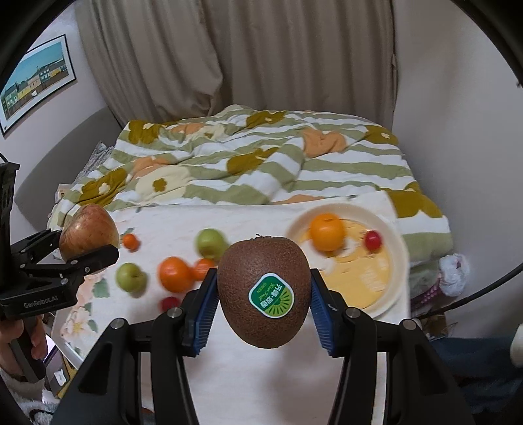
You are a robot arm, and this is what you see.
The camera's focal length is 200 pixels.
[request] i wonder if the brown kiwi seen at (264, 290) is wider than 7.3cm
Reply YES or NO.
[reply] NO
